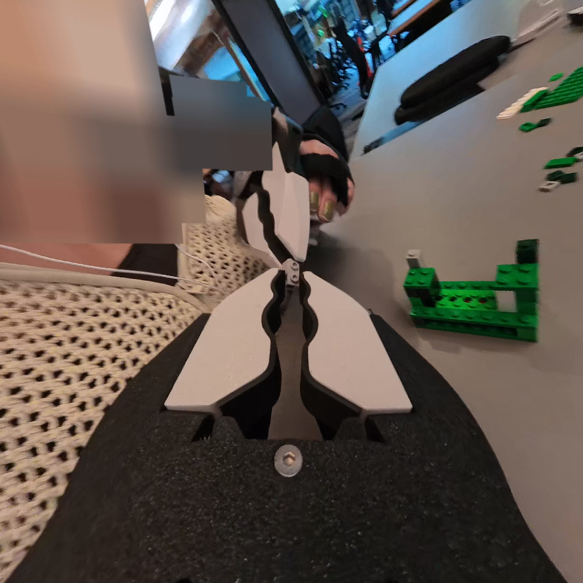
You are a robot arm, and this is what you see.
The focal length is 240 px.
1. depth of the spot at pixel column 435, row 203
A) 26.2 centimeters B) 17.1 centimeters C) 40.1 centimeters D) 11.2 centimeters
A) 26.2 centimeters
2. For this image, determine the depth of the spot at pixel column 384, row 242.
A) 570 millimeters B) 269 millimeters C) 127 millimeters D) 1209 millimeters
B) 269 millimeters
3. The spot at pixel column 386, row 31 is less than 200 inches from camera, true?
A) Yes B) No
A) Yes
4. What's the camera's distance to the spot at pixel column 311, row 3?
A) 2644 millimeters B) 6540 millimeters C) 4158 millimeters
C) 4158 millimeters
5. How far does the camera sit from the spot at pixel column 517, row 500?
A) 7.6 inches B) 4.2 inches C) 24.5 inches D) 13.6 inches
B) 4.2 inches
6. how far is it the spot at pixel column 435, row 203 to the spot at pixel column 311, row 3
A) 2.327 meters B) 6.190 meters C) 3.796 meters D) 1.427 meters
B) 6.190 meters
